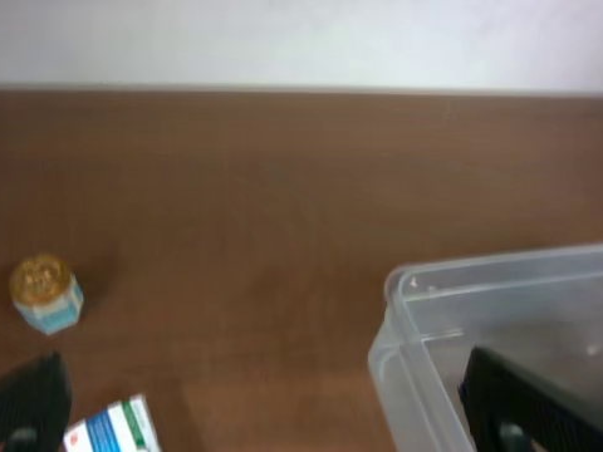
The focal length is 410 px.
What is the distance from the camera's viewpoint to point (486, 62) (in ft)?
2.09

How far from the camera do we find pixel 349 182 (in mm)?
476

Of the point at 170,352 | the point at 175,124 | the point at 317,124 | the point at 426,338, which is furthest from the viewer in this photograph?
the point at 317,124

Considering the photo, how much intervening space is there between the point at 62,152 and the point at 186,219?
178 mm

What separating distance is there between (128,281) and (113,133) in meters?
0.22

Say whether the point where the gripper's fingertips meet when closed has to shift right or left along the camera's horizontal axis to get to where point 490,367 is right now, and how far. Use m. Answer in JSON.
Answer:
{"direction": "right", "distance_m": 0.048}

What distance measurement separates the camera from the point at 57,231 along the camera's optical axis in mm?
367

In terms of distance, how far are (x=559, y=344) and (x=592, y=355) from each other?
2.7cm

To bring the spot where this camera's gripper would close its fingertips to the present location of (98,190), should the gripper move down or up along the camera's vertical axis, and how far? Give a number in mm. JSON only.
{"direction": "up", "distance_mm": 71}

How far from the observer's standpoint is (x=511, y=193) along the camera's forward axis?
1.658 feet

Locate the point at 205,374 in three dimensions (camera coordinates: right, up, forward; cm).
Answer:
(-7.2, -11.2, 30.1)

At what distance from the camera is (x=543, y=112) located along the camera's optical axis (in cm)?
65.3

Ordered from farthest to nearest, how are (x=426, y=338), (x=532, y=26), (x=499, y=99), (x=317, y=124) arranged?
(x=499, y=99) > (x=532, y=26) > (x=317, y=124) > (x=426, y=338)

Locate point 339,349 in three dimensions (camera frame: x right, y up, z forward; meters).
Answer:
(0.030, -0.100, 0.332)

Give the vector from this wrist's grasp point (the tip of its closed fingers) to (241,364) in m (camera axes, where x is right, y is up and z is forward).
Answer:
(-0.038, -0.073, 0.216)

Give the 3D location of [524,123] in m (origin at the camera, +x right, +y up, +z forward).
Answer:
(0.326, 0.150, 0.622)

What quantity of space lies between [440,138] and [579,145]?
20.9 cm

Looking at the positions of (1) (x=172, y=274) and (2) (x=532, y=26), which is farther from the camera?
(2) (x=532, y=26)

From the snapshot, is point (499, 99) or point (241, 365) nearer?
point (241, 365)

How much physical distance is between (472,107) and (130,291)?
21.77 inches

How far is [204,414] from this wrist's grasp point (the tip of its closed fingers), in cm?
22.0

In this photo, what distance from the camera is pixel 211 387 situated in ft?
0.97

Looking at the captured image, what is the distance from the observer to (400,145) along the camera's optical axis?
0.54 meters

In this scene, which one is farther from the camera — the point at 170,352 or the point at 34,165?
the point at 34,165

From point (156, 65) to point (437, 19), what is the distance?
390mm

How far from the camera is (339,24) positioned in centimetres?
54.9

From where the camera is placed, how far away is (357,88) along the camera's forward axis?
0.62m
